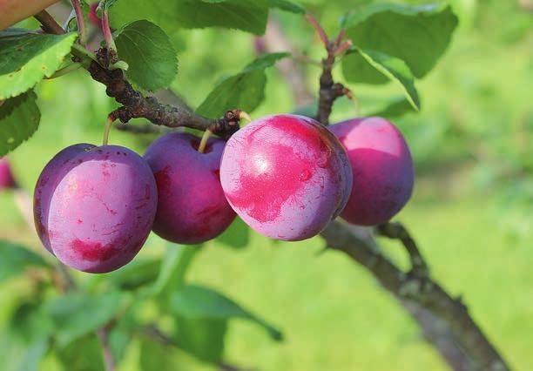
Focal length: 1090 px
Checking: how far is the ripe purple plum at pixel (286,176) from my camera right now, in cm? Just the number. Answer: 40.3
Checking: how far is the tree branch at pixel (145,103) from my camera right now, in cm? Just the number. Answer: 40.5
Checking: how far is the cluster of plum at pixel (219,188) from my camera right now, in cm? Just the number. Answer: 43.1
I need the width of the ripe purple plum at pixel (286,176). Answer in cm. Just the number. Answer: 4.6
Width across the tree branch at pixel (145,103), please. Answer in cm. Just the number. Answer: 1.2
